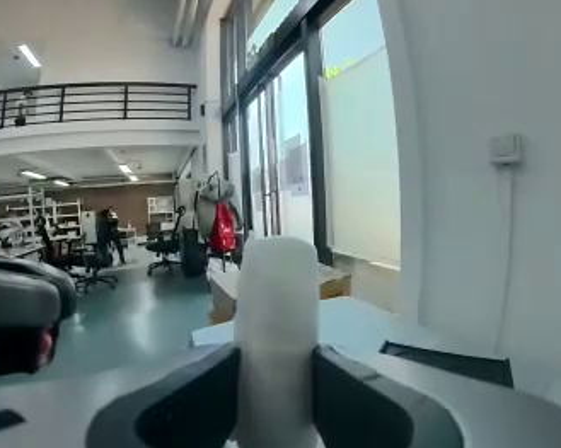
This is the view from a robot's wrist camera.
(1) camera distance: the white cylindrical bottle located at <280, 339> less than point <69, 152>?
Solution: Yep
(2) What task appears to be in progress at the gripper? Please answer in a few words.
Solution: Holding a white, rounded object
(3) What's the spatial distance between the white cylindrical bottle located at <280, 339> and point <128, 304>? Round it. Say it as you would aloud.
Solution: Three hundred forty-three centimetres
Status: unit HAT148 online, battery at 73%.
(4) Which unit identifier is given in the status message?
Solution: HAT148
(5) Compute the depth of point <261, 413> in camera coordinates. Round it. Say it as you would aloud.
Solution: Nine centimetres
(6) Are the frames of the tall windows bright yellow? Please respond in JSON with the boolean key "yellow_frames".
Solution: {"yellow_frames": false}
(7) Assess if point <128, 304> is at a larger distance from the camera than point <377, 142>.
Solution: Yep
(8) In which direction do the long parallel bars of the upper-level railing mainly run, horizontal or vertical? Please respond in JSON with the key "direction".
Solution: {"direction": "horizontal"}
